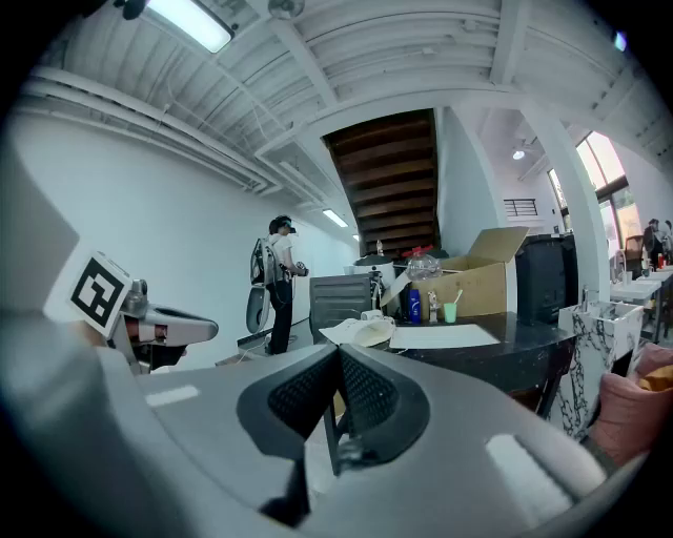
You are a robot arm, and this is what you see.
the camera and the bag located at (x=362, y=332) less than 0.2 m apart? no
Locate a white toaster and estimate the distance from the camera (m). The camera can't see the white toaster from here.
